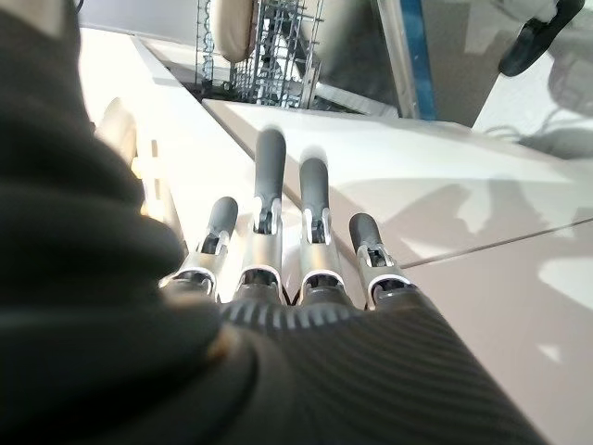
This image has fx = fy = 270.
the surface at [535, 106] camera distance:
0.598 m
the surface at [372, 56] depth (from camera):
0.587 m
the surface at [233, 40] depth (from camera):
0.649 m
